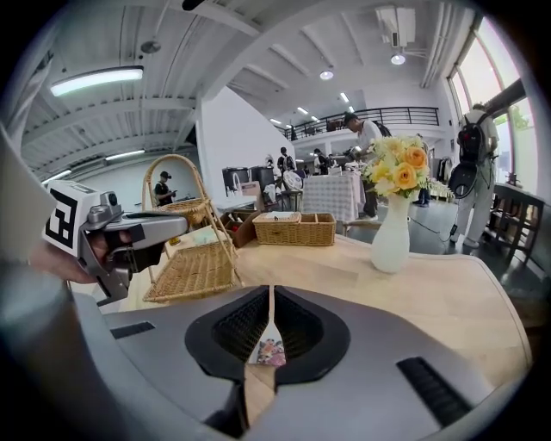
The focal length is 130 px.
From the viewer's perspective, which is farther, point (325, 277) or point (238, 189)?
point (238, 189)

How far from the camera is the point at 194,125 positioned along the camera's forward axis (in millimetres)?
2434

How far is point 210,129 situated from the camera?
190.9cm

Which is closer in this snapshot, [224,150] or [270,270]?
[270,270]

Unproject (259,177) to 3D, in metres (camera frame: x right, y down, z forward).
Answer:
(-0.328, -1.049, 2.987)

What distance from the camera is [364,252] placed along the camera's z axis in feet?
1.226

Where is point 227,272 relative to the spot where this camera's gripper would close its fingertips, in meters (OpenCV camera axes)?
(-0.117, 0.084, 0.224)

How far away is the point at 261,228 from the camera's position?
1.661 ft

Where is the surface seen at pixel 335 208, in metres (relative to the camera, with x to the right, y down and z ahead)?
(0.724, -0.166, 1.439)

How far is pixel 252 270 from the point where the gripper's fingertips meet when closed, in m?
0.293

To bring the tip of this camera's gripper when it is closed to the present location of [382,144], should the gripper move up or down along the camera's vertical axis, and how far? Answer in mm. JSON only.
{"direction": "up", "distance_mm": 223}

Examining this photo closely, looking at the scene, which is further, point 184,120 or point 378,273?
point 184,120

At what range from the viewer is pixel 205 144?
186.8 centimetres

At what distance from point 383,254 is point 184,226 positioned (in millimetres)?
425

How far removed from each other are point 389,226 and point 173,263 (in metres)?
0.640

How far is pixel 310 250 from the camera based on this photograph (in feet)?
1.455

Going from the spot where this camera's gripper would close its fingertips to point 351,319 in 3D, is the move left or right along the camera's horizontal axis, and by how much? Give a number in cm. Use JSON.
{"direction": "right", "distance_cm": 4.8}

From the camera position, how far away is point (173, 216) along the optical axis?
151 mm

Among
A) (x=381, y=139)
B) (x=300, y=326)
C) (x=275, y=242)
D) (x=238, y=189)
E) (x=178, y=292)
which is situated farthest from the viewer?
(x=238, y=189)

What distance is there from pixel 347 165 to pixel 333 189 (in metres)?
2.234

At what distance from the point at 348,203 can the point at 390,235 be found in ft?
3.943

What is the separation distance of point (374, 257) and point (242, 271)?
0.381 m

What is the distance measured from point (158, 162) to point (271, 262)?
417 millimetres

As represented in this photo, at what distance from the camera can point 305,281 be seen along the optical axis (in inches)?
12.20

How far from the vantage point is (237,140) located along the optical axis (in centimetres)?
259.1

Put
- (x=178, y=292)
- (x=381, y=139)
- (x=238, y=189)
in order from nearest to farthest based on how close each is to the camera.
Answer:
(x=381, y=139) < (x=178, y=292) < (x=238, y=189)

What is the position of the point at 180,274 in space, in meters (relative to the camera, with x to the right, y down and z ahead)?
(-0.290, 0.163, 0.341)
